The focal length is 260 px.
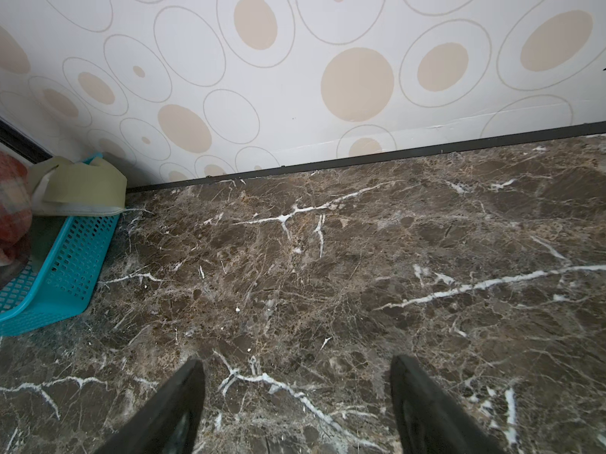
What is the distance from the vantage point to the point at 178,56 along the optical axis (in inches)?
14.93

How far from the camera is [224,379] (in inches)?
12.57

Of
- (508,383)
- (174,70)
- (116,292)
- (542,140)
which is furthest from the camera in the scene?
(116,292)

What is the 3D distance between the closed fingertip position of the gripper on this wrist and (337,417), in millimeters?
216

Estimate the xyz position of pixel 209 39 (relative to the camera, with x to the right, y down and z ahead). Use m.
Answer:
(-0.132, -0.247, 0.353)

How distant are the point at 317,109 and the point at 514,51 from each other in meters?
0.254

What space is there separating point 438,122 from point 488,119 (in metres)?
0.066

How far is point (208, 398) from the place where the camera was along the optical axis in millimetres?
314

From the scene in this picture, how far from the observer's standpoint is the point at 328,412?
26.6cm

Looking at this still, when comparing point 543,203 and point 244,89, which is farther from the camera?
point 244,89

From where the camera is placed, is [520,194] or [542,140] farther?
[542,140]

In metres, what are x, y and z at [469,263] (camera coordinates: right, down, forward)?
(0.188, 0.039, 0.293)

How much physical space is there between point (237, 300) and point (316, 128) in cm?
29.8

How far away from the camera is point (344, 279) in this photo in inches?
13.14

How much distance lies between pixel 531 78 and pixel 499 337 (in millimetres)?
301

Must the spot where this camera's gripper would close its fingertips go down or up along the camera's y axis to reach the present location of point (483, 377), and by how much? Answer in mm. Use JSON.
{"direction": "down", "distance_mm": 81}

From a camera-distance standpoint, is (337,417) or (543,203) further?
(543,203)

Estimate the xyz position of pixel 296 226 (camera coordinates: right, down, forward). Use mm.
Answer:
(-10, -1, 403)

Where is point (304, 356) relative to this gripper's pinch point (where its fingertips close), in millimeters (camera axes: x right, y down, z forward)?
(4, 94, 207)

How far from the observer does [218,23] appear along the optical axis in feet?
1.097

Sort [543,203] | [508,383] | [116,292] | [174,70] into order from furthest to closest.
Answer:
[116,292] > [174,70] > [543,203] > [508,383]

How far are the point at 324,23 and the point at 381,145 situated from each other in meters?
0.196

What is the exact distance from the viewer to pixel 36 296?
1.259ft

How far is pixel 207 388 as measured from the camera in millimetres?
321

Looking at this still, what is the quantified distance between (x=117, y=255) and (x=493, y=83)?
27.69 inches

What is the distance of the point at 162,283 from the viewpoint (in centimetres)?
44.0

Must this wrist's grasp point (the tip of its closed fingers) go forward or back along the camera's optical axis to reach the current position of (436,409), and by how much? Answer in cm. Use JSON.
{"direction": "back", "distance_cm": 2.6}
